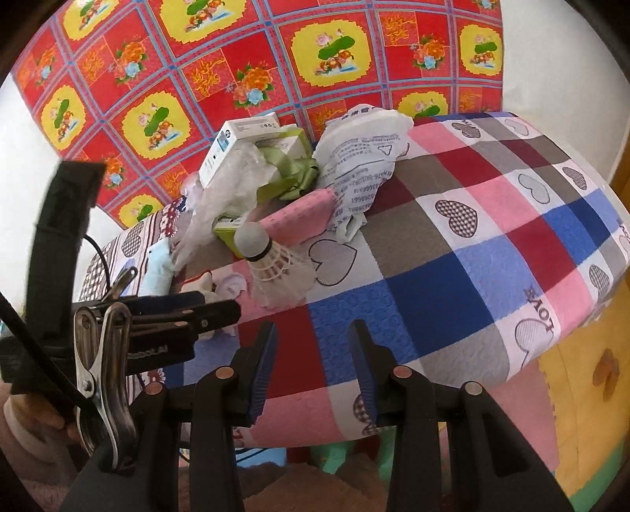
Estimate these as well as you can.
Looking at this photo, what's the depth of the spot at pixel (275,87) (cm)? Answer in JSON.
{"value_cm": 28.5}
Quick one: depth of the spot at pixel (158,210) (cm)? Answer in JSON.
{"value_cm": 39.2}
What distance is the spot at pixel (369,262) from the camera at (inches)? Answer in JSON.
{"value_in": 8.9}
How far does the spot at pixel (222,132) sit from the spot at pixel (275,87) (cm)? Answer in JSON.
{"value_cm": 12.3}
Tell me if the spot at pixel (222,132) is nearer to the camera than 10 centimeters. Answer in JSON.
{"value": false}
